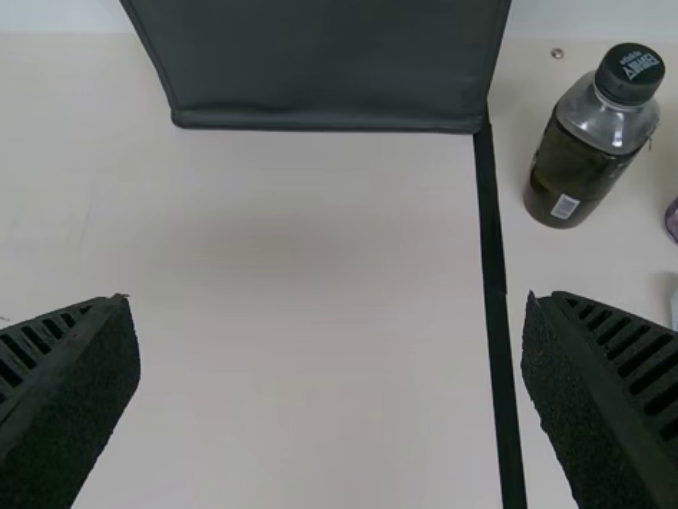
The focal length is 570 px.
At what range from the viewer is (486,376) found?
17.30 inches

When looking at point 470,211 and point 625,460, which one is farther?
point 470,211

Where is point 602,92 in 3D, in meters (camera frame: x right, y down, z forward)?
(0.181, -0.111, 0.377)

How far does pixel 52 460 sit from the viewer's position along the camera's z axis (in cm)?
8.2

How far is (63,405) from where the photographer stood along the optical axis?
0.282 ft

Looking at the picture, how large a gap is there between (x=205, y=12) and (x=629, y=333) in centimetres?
43.8

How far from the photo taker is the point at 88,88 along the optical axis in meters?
0.587

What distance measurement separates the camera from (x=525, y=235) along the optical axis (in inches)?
19.55

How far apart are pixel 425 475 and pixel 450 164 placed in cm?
28.2

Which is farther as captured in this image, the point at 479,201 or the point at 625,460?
the point at 479,201

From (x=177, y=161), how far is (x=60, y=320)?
465 mm

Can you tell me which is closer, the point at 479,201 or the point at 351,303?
the point at 351,303

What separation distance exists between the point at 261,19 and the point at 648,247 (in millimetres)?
384

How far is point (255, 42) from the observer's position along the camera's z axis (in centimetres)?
47.3

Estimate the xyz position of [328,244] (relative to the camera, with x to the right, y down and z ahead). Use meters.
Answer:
(-0.008, -0.009, 0.498)

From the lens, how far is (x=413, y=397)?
0.433 m

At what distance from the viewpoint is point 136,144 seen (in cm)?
55.3

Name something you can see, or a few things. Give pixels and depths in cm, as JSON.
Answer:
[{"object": "bottle", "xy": [592, 138], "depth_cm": 39.5}]
